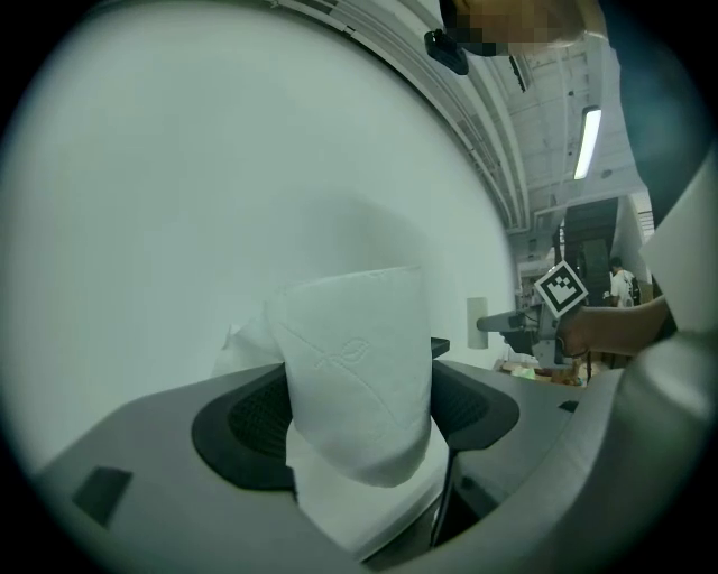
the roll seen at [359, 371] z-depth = 8 centimetres
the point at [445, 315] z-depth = 51 centimetres
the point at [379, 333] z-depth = 9 centimetres
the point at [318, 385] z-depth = 8 centimetres
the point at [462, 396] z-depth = 7 centimetres
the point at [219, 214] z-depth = 17 centimetres
